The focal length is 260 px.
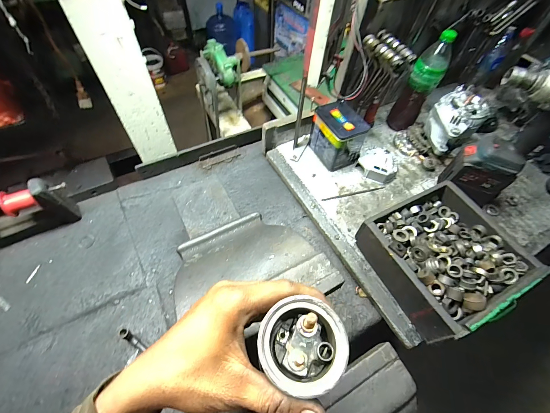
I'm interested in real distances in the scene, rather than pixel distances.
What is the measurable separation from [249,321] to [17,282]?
0.645 metres

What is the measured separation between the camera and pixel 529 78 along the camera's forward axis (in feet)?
1.494

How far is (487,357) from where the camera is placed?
1273mm

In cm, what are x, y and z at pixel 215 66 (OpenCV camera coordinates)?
(-19.0, -44.6, 84.3)

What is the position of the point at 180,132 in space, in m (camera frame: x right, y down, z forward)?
(-0.910, -0.712, 2.551)

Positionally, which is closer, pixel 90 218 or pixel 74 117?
pixel 90 218

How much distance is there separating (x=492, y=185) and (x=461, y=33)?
50.9 cm

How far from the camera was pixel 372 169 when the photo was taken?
70.1 cm

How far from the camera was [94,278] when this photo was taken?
571mm

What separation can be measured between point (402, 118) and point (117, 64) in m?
0.780

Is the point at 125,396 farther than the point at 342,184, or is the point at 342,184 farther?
the point at 342,184

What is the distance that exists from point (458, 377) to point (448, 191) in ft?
3.830

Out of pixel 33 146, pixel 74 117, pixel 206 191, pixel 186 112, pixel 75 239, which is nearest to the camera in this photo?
pixel 206 191

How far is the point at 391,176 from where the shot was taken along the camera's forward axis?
72.7 cm

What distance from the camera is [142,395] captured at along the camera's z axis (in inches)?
7.13

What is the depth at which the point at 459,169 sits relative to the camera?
618mm

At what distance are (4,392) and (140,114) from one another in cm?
62.5

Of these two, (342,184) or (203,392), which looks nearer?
(203,392)

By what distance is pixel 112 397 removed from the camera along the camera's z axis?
0.189 metres

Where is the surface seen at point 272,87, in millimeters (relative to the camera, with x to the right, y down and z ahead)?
(-12, -528, 1169)

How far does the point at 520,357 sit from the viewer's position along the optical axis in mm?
1252

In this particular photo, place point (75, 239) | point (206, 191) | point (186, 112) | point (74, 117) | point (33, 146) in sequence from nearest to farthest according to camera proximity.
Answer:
point (206, 191)
point (75, 239)
point (33, 146)
point (74, 117)
point (186, 112)

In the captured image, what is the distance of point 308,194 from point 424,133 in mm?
413
